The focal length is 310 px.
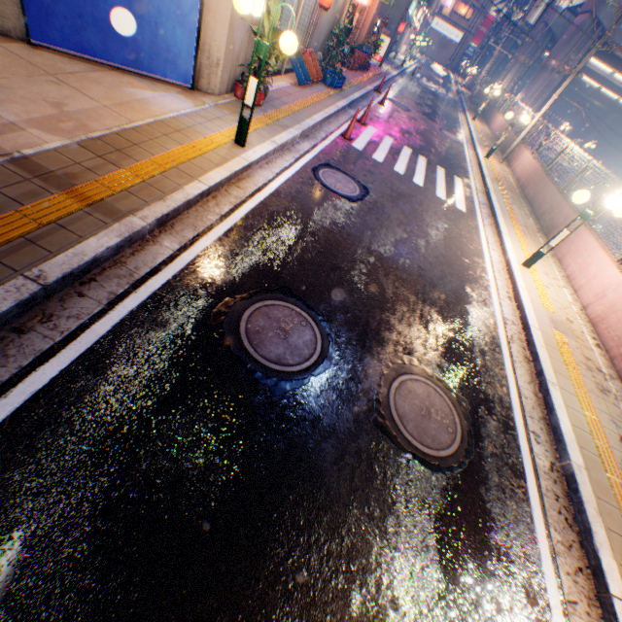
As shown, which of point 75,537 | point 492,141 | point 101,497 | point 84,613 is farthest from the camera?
point 492,141

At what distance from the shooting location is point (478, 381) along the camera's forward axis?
4.73m

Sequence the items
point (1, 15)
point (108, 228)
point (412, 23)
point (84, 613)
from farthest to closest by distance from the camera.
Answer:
point (412, 23) > point (1, 15) > point (108, 228) > point (84, 613)

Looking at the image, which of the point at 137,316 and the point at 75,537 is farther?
the point at 137,316

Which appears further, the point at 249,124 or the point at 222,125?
the point at 222,125

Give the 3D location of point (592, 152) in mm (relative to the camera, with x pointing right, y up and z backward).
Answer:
(52981, 29922, -58562)

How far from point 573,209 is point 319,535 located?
468 inches

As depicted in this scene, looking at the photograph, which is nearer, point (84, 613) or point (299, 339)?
point (84, 613)

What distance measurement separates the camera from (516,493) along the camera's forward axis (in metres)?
3.69

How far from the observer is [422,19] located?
3722cm

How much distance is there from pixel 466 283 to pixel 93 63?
8.54 meters

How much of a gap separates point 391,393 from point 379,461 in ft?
2.93

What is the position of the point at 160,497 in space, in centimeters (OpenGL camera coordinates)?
(-115, -142, -238)

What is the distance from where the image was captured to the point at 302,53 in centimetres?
1088

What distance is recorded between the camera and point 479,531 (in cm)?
321

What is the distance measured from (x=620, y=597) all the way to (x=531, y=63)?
4738cm

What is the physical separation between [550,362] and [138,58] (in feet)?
31.2

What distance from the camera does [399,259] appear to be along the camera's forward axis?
615cm

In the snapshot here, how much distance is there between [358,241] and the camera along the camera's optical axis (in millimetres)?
5973

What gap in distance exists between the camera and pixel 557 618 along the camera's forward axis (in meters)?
2.96

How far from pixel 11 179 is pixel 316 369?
13.2ft

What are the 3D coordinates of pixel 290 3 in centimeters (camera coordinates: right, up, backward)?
(-73, 1073, -1084)

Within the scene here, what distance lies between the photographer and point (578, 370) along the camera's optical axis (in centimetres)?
569
